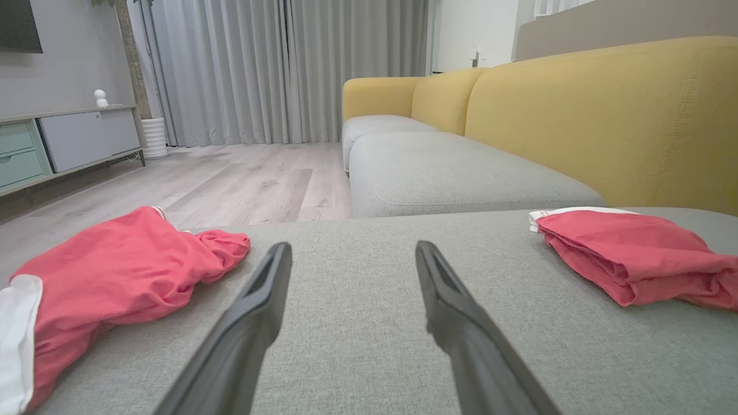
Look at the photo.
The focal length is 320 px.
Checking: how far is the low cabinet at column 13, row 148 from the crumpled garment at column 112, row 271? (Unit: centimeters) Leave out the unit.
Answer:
205
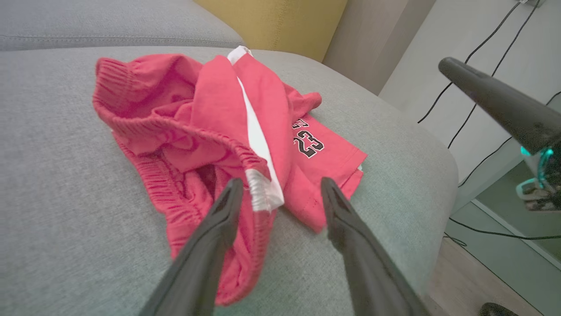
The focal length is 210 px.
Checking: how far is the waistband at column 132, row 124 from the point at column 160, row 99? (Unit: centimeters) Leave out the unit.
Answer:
5
